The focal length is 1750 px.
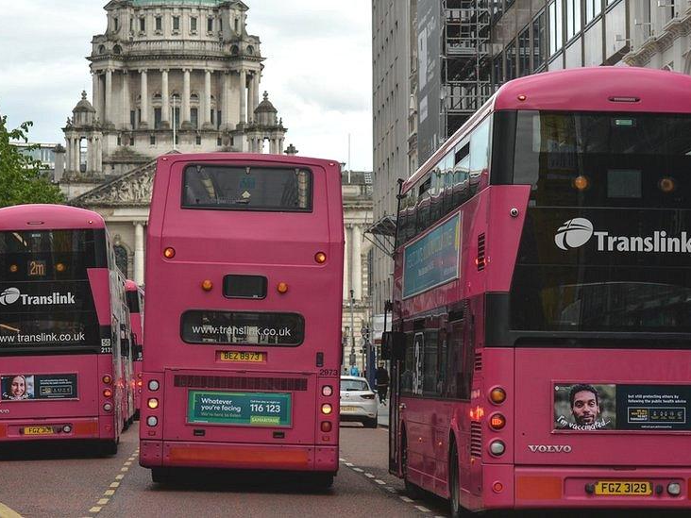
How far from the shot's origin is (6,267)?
26998 mm

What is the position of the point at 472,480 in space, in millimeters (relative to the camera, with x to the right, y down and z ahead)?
(1054, 1842, 14523)

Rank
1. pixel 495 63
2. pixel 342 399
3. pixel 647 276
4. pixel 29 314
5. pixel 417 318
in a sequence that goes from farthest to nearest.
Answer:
1. pixel 495 63
2. pixel 342 399
3. pixel 29 314
4. pixel 417 318
5. pixel 647 276

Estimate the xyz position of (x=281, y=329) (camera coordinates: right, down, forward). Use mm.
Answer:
(-736, 818, 20183)

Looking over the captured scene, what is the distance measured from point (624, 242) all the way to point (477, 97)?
43.1 metres

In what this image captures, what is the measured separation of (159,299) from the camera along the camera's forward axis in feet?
65.9

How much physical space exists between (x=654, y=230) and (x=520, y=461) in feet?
6.96

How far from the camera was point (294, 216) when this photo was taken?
67.1ft

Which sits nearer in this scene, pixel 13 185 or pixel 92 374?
pixel 92 374

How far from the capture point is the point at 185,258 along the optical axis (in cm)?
2014

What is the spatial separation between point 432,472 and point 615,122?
16.6 feet

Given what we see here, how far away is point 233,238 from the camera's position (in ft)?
66.5

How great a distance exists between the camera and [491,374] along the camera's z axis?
1389 cm

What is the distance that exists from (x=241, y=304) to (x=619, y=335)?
23.5 ft

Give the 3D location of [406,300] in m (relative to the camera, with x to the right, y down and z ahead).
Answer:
(0.70, 0.48, 20.15)

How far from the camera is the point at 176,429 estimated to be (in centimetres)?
2000

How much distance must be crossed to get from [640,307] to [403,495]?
7.28 meters

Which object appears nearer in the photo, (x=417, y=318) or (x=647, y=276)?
(x=647, y=276)

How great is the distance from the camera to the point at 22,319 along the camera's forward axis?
27.2 metres

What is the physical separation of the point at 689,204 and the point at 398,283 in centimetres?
745

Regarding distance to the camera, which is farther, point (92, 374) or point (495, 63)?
point (495, 63)

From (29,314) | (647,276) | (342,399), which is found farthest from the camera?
(342,399)

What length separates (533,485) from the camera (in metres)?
13.8
